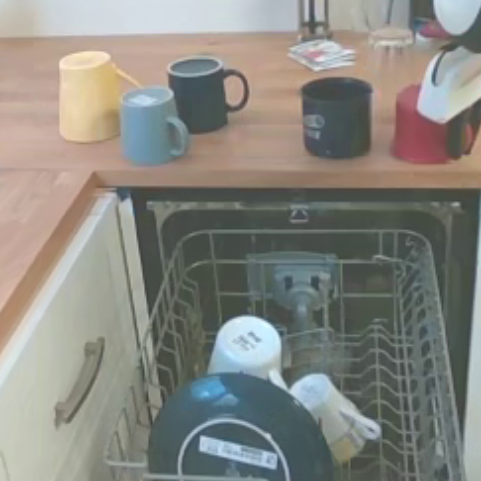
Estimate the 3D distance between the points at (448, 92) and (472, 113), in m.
0.108
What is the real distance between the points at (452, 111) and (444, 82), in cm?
4.7
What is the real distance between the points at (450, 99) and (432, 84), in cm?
2.7
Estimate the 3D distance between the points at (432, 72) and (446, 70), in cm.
1.7
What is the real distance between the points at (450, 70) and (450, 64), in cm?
0.7
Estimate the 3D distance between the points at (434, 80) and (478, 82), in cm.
7.8
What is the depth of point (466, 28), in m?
0.758
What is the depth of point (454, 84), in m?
0.884
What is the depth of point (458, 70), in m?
0.878
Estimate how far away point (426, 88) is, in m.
0.902
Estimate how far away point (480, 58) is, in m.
0.904
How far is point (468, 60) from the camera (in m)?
0.887
